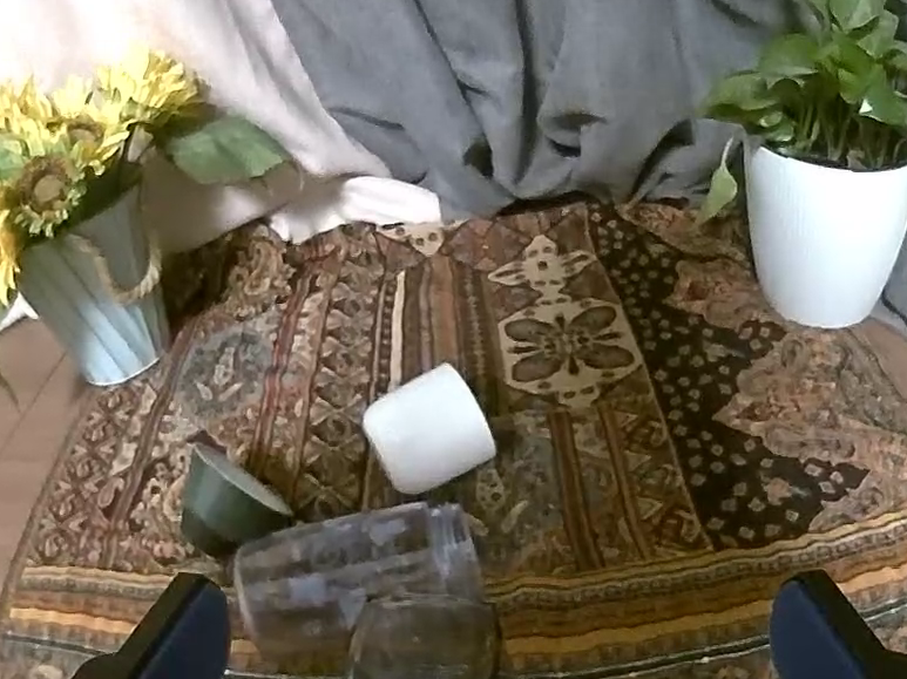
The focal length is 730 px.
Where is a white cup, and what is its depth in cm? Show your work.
Location: (426, 427)
Opposite edges: (376, 457), (479, 405)
Span in the image = √((479 − 376)² + (457 − 405)²) = 115 px
Real span ≈ 6.9 cm
Distance = focal length × real span / span in the image = 730 × 6.9 / 115 = 43.8 cm
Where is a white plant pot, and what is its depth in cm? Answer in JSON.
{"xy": [824, 226], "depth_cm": 46.7}
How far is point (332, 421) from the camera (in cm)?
52.0
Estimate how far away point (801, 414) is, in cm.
46.8
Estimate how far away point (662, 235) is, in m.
0.641
